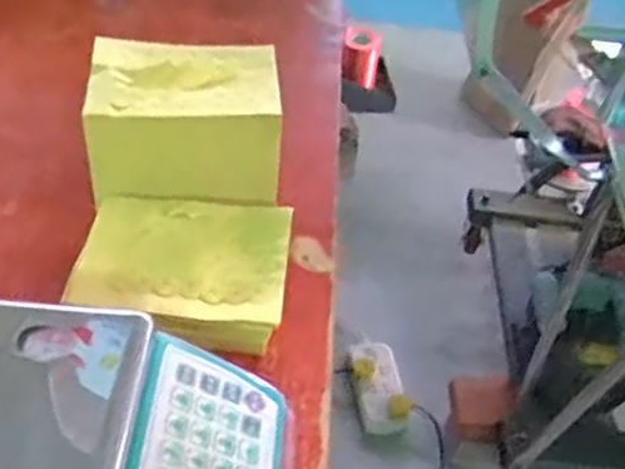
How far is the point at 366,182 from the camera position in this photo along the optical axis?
2.02m

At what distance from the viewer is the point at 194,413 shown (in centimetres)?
46.7

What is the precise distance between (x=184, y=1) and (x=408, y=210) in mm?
1287

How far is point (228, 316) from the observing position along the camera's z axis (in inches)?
21.73

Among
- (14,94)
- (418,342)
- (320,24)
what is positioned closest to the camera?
(14,94)

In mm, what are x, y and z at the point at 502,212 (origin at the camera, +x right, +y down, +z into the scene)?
(415, -48, 1643)

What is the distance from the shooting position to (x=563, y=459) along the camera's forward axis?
4.131ft

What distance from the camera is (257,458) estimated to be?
47.8 cm

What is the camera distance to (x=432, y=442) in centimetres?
152.0

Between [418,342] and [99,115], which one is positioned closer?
[99,115]

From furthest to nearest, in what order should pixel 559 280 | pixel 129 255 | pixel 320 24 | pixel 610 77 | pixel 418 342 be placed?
pixel 418 342, pixel 559 280, pixel 610 77, pixel 320 24, pixel 129 255

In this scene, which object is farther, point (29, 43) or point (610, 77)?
point (610, 77)

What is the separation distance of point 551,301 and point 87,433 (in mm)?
1081

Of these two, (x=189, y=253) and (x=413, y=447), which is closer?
(x=189, y=253)

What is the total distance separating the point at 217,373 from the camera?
19.45 inches

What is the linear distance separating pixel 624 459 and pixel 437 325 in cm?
54.6

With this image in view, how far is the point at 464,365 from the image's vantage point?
1681mm

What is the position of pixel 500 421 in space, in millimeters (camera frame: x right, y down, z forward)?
(329, 328, 1318)

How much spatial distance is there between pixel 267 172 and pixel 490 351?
3.797ft

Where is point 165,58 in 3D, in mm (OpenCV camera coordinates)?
(-127, -153, 648)

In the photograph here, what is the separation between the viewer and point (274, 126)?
62.3 cm

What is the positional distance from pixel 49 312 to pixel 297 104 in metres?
0.47

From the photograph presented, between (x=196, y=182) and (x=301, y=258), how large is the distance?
0.11m
